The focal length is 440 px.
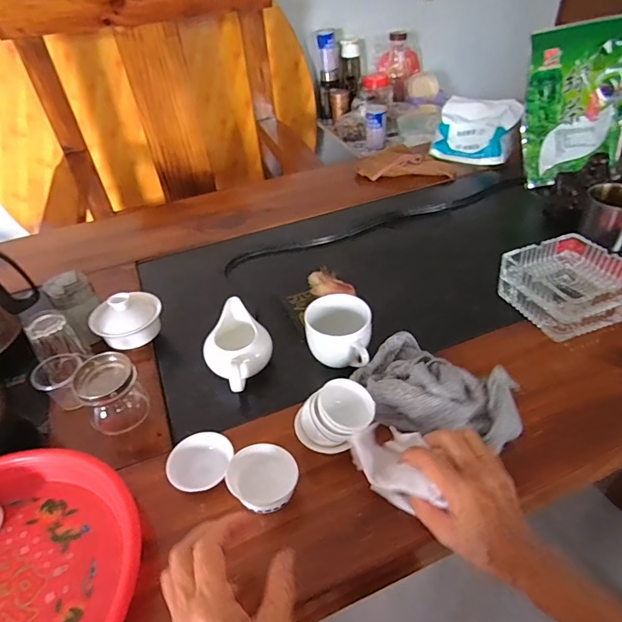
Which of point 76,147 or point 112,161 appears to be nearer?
point 76,147

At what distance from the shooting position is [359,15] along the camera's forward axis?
1722 millimetres

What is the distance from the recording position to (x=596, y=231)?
2.197 ft

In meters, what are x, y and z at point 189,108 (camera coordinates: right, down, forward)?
(-0.369, -0.615, 1.398)

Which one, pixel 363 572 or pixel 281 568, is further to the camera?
pixel 363 572

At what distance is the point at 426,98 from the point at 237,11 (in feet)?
2.45

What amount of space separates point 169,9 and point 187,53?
256 millimetres

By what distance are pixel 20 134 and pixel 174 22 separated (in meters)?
0.64

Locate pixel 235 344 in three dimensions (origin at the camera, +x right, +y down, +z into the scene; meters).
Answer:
(-0.086, 0.040, 0.511)

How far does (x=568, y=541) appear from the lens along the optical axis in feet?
3.49

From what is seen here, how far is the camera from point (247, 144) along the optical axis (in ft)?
5.49

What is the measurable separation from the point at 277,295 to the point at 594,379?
1.346 ft

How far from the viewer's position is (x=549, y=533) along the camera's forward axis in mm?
1074

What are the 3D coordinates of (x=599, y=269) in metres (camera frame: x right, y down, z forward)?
(0.371, -0.053, 0.566)

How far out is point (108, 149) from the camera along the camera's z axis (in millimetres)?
1577

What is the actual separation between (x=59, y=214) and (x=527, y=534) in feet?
4.79

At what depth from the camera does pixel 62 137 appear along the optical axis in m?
1.37

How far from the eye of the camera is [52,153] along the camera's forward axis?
1.54 m

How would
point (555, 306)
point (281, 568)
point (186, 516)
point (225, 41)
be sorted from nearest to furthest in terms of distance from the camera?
point (281, 568), point (186, 516), point (555, 306), point (225, 41)

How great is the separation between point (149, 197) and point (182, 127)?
370 millimetres

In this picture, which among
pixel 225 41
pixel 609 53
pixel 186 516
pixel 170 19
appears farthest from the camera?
pixel 225 41

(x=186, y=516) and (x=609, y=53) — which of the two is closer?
(x=186, y=516)

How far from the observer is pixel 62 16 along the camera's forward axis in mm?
1224
